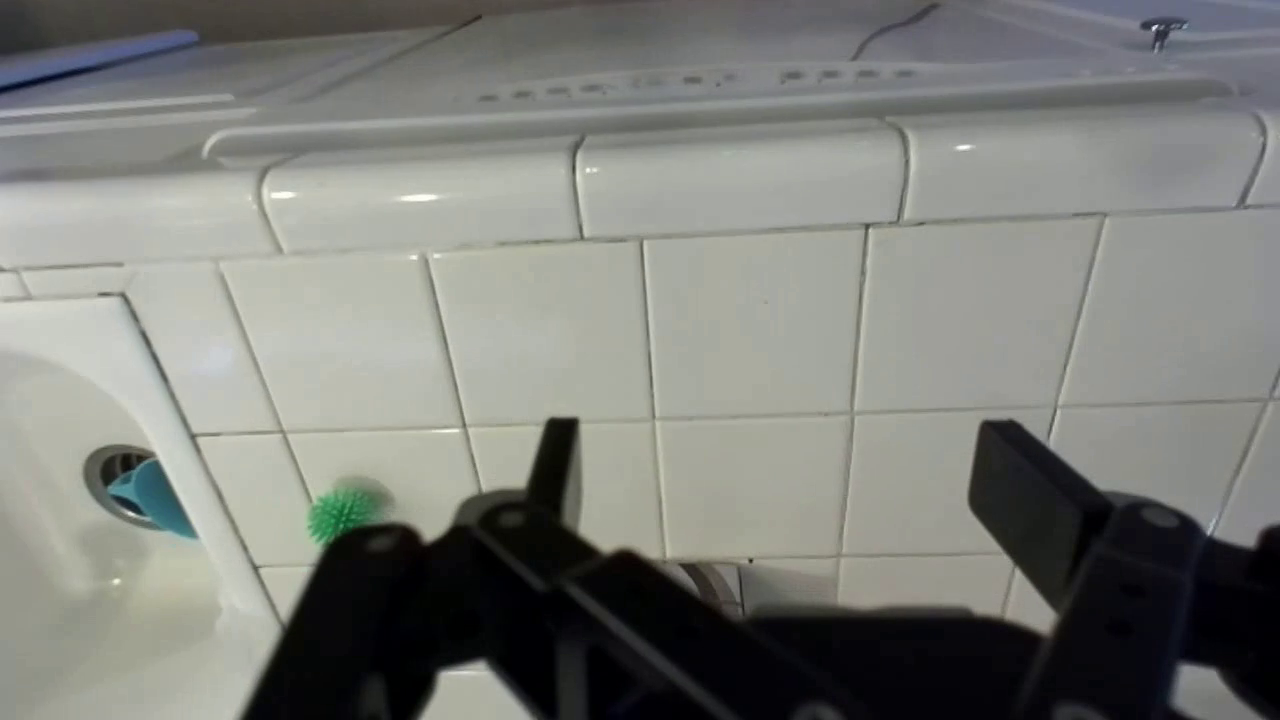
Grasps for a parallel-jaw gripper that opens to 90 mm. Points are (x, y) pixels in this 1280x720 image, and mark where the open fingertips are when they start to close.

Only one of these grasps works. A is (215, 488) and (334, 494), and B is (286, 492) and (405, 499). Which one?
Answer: B

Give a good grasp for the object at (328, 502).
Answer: [[339, 473], [351, 518]]

